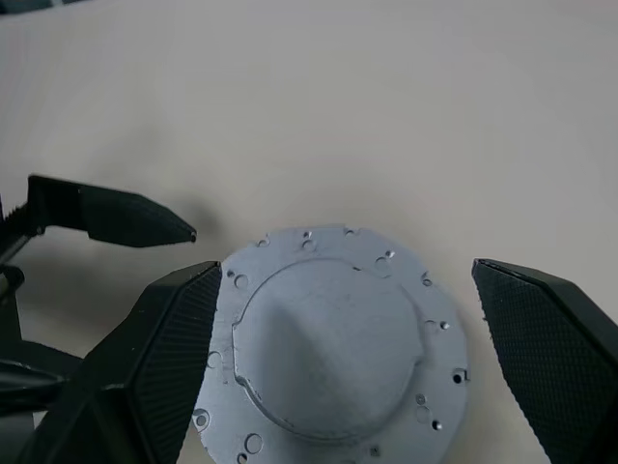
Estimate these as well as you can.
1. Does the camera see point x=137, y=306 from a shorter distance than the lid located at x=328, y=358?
Yep
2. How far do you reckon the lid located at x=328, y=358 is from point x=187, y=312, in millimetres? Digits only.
52
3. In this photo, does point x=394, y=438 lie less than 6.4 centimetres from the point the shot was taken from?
Nope
